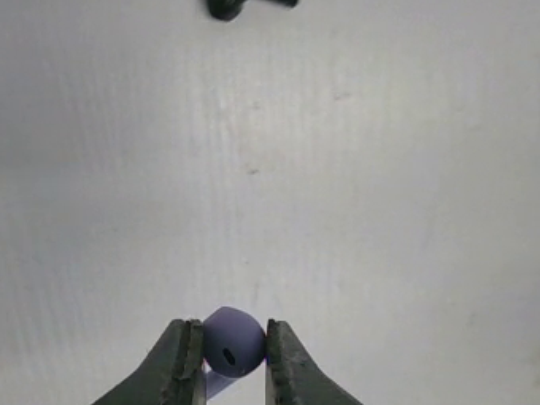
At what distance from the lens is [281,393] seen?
9.5 centimetres

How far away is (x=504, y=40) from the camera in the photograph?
0.249 metres

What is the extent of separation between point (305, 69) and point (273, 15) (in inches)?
0.87

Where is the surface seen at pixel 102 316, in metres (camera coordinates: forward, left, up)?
(0.235, 0.065, -0.044)

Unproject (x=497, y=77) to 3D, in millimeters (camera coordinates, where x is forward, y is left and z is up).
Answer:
(251, -88, 48)

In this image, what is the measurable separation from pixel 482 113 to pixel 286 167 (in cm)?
8.1

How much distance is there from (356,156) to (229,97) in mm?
55

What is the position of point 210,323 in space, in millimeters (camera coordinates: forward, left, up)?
(139, 14, -27)

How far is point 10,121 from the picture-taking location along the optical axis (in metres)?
0.212

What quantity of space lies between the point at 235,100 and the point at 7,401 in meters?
0.146

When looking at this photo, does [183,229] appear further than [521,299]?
No

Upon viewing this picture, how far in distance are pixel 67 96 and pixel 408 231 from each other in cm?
14.2

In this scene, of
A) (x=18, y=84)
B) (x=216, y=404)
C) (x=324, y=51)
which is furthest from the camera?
(x=216, y=404)

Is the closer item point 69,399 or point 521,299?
point 69,399

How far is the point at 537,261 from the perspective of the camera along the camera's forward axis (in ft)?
0.905

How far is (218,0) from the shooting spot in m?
0.214

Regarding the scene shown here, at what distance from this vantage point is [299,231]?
246mm

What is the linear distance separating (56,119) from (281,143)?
82 millimetres

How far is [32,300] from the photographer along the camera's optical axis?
0.745 ft

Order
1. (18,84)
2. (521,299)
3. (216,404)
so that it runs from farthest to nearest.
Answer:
(521,299) → (216,404) → (18,84)

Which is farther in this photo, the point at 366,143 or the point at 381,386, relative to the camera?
the point at 381,386

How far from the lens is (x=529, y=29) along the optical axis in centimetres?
25.0

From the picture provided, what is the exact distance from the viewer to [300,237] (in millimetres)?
247
